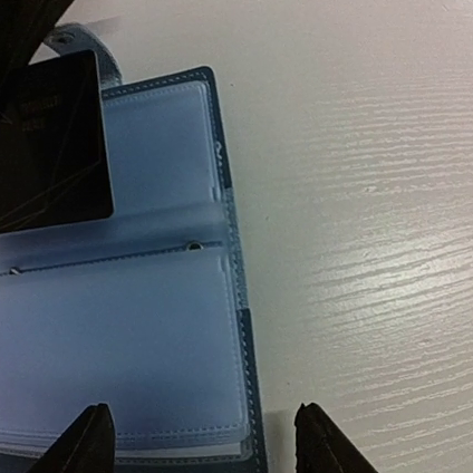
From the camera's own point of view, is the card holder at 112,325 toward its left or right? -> Left.
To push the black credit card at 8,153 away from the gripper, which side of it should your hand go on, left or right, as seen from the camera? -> Right.
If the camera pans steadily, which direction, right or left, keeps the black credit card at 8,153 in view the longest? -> Left.
